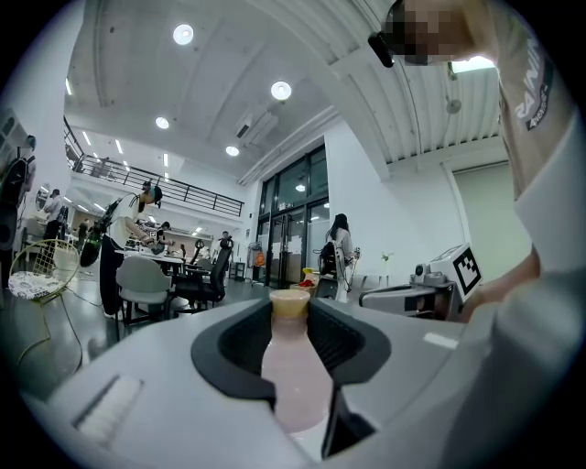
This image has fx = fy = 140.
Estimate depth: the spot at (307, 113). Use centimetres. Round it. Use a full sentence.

From the lens, the spot at (307, 113) is about 364 cm away.

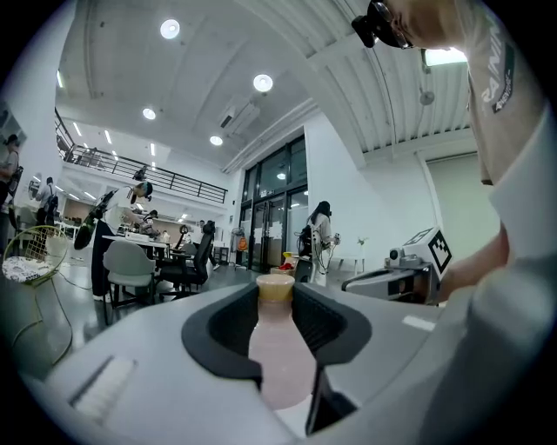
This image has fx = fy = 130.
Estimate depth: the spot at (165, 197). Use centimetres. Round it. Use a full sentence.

From the lens, the spot at (165, 197) is about 424 cm away.

